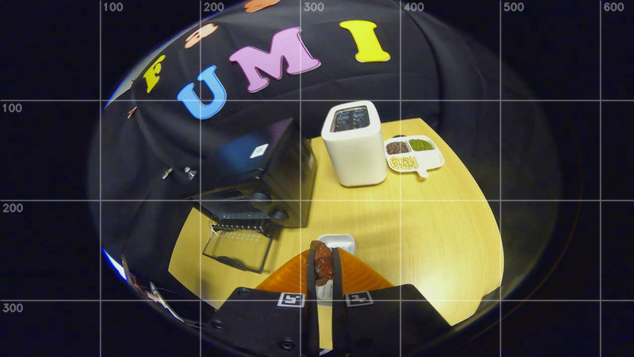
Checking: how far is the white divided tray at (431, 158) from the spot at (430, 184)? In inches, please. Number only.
3.4

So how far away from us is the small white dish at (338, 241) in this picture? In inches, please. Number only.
11.2

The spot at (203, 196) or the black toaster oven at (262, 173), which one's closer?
black toaster oven at (262, 173)

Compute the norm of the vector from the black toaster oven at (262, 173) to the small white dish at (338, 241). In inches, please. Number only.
7.5

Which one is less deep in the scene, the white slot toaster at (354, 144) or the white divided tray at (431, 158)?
white slot toaster

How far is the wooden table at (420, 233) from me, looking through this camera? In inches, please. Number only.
9.9

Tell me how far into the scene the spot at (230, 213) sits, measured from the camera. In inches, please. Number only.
18.2

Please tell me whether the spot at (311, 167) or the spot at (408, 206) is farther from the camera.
spot at (311, 167)

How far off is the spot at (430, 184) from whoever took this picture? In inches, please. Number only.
12.3

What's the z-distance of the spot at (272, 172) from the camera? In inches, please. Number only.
10.2

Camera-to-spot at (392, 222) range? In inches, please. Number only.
11.5

